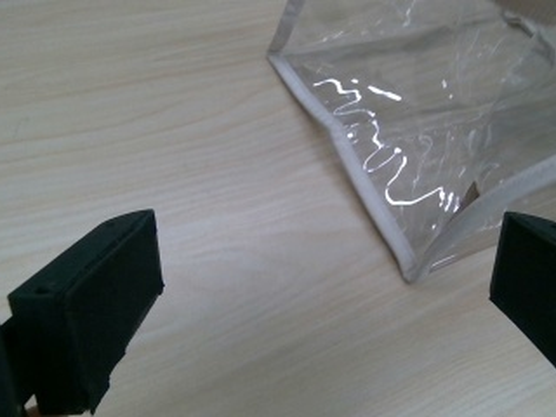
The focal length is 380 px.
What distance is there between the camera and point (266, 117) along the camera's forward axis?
263mm

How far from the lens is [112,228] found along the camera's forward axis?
86 millimetres

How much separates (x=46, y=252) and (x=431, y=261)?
0.683 feet

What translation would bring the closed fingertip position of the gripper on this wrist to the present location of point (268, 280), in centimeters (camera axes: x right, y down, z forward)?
(-1.9, 3.1, 9.0)

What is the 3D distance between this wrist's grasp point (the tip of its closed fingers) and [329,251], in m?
0.105

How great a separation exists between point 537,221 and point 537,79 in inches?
11.87

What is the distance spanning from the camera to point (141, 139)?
245 millimetres

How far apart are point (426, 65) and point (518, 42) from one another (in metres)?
0.106

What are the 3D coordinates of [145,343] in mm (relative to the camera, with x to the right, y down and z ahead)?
(-64, 65, 183)

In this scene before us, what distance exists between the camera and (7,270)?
19.7cm

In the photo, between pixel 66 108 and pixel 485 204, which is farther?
pixel 66 108

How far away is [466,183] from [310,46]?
164 mm

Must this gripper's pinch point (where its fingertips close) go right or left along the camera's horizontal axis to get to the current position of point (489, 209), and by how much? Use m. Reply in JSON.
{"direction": "right", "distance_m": 0.084}

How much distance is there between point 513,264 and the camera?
8.5cm

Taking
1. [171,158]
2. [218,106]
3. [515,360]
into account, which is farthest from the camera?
[218,106]

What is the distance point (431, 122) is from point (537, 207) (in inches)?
3.60

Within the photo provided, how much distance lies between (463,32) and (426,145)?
0.152 metres

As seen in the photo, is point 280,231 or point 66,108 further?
point 66,108

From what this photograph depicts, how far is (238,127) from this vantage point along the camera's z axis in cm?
25.6

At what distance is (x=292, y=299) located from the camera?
19.9 centimetres

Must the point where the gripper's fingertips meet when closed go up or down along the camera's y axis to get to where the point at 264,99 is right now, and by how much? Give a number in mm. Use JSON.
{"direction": "up", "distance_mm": 86}

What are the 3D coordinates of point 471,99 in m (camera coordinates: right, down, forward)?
(0.152, -0.085, 0.289)

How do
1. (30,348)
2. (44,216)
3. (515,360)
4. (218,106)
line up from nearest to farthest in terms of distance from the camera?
(30,348) < (515,360) < (44,216) < (218,106)

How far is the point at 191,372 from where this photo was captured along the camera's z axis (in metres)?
0.179

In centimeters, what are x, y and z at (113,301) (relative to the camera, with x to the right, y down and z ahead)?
(-3.2, 1.8, 7.6)

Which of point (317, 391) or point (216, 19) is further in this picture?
point (216, 19)

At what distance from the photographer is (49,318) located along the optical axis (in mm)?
62
